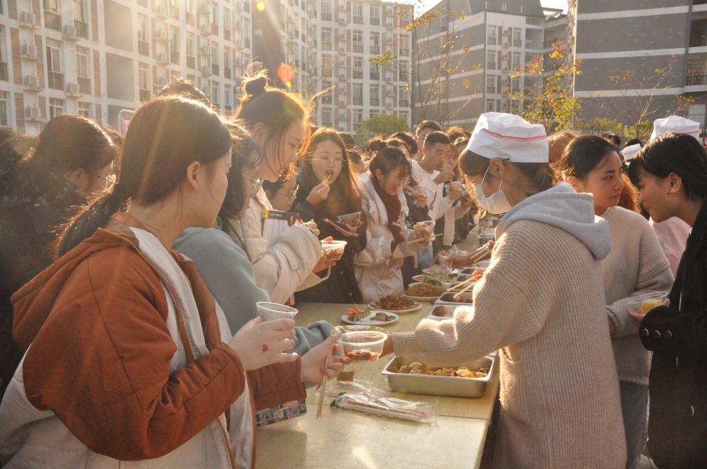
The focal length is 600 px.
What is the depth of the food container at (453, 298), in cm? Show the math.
Endpoints: (435, 301), (472, 299)
Real size ≈ 26.1 cm
Apparent size = √((472 − 435)² + (301 − 299)²) = 37 px
Distance from the camera = focal length × real size / apparent size = 600 × 26.1 / 37 = 423.2 cm
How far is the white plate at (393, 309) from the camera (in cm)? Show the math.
Endpoints: (369, 306), (422, 306)
Real size ≈ 35.8 cm
Apparent size = 422 − 369 = 53 px
Distance from the camera = focal length × real size / apparent size = 600 × 35.8 / 53 = 405.3 cm
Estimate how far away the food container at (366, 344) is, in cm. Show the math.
Endpoints: (339, 342), (387, 339)
Real size ≈ 18.4 cm
Apparent size = √((387 − 339)² + (342 − 339)²) = 48 px
Distance from the camera = focal length × real size / apparent size = 600 × 18.4 / 48 = 230.0 cm
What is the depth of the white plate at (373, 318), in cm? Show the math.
Endpoints: (341, 316), (398, 320)
Real size ≈ 35.3 cm
Apparent size = √((398 − 341)² + (320 − 316)²) = 57 px
Distance from the camera = focal length × real size / apparent size = 600 × 35.3 / 57 = 371.6 cm
